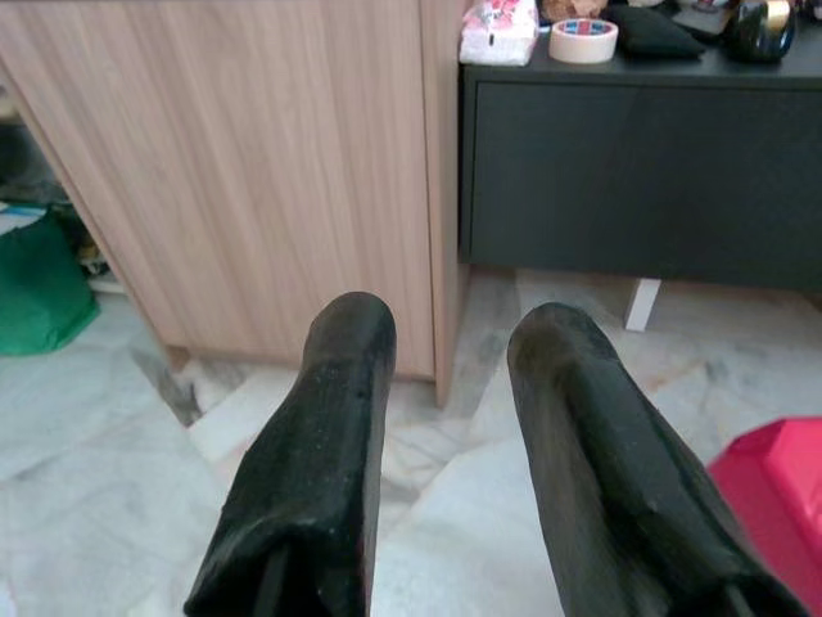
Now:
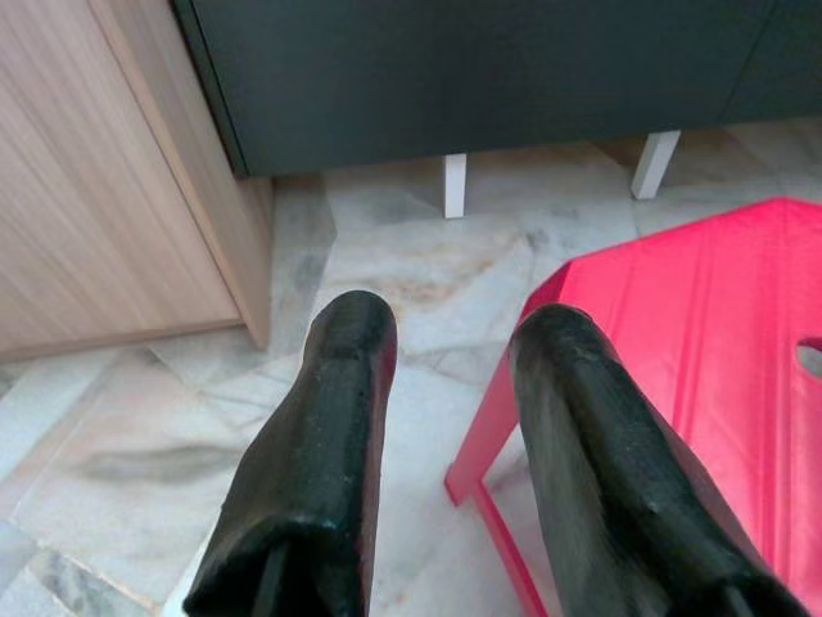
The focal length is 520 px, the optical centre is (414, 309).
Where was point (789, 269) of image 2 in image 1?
out of view
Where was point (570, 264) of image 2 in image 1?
[784, 422]
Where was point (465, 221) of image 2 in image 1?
[645, 337]
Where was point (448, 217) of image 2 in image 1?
[629, 329]
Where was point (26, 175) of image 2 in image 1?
[328, 237]
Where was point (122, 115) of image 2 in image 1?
[412, 210]
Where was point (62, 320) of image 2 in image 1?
[301, 343]
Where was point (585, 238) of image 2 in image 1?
[769, 381]
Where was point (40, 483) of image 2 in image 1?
hidden
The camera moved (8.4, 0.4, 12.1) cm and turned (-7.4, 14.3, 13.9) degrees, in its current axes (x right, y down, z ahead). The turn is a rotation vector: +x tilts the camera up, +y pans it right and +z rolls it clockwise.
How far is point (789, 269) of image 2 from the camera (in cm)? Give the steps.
In image 1: out of view, so can't triangulate
Depth ≈ 35.8 cm
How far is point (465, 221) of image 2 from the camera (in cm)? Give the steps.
In image 1: (645, 337)
Lens distortion: small
Without the rotation = (645, 337) rotated by (7.4, -14.3, -13.9) degrees = (497, 233)
Parallax in x = 497 − 465 = 32 px
Pixels from centre = 497 − 414 = 83 px
Depth = (focal length × move right − pixels from centre × move ahead) / parallax = (520 × 8.4 − 83 × 12.1) / 32 = (4368 − 1004.3) / 32 = 3363.7 / 32 = 105.1 cm
